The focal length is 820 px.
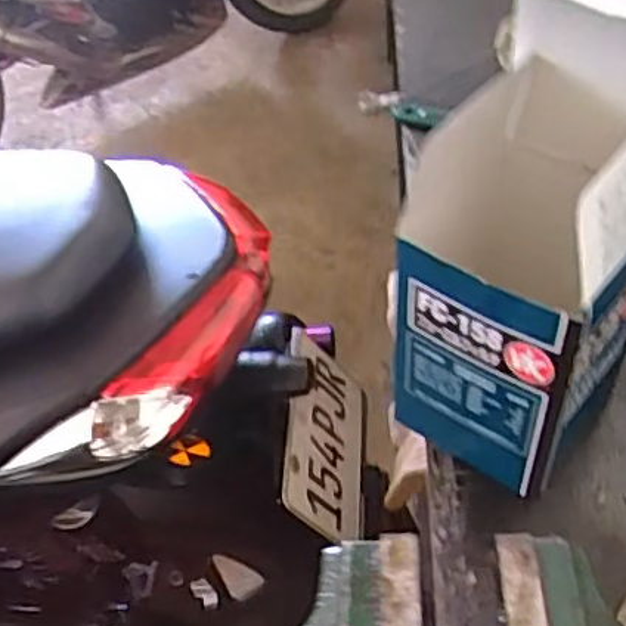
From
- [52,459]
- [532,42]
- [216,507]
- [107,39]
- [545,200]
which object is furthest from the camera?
[107,39]

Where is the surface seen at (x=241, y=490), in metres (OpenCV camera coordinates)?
(-0.074, 0.185, 0.849)

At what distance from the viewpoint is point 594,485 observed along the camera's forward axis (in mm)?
487

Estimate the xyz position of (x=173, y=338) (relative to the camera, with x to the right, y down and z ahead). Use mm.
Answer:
(-112, 21, 666)

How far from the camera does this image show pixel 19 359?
0.656m

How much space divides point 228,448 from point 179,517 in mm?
92

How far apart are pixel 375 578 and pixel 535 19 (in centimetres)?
29.3

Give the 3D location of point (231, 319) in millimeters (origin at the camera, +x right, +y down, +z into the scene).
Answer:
(-69, 6, 703)

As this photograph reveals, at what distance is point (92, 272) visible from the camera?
2.229 ft

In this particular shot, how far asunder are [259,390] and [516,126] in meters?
0.445

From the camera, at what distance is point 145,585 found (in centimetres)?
106.0

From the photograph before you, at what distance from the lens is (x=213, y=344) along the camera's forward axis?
69.0 centimetres

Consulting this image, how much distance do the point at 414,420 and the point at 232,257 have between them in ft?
0.852

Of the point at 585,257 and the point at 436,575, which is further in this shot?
the point at 436,575

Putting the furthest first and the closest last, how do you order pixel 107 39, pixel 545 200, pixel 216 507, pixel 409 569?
1. pixel 107 39
2. pixel 216 507
3. pixel 545 200
4. pixel 409 569

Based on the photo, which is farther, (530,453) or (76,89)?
(76,89)

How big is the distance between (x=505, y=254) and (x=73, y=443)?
0.366m

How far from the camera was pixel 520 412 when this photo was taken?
0.434 meters

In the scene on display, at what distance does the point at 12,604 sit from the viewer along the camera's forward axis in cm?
85.5

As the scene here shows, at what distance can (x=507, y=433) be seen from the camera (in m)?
0.451

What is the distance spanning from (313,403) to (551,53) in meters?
0.564

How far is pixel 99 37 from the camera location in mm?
2684

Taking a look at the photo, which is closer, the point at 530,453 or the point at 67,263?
the point at 530,453
